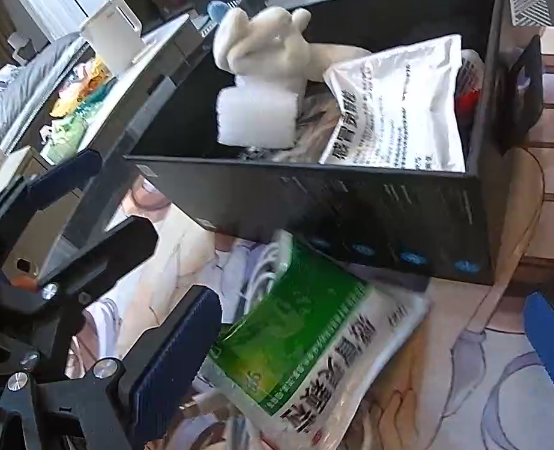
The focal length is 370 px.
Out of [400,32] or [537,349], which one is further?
[400,32]

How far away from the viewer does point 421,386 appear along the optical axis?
4.95 inches

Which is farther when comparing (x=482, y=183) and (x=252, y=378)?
(x=252, y=378)

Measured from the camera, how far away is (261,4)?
1.747 ft

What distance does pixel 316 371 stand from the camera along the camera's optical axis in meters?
0.119

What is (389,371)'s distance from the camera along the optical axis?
13.6 cm

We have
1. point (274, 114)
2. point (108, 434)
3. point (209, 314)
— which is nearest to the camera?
point (108, 434)

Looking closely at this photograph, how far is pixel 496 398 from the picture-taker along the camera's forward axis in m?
0.107

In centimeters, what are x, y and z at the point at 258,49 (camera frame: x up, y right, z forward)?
(8.3, -1.2, 16.5)

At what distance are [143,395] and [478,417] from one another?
0.366 ft

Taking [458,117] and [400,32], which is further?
[400,32]

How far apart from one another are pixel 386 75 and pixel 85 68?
4.430 ft

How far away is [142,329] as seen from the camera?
22.7 cm

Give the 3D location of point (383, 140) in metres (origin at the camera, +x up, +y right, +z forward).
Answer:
(0.034, 0.043, 0.142)

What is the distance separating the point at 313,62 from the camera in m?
0.177

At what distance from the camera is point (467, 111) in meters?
0.134

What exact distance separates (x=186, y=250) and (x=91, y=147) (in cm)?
76.7

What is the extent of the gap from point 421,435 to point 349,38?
21.0 cm

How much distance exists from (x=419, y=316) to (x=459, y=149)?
0.223ft

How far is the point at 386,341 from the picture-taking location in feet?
0.422

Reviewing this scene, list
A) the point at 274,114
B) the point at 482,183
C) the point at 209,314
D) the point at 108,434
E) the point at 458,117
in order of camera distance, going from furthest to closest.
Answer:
1. the point at 274,114
2. the point at 458,117
3. the point at 209,314
4. the point at 482,183
5. the point at 108,434

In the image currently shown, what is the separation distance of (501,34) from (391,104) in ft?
0.183

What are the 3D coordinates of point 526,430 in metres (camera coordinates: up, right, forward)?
(-0.078, 0.082, 0.094)
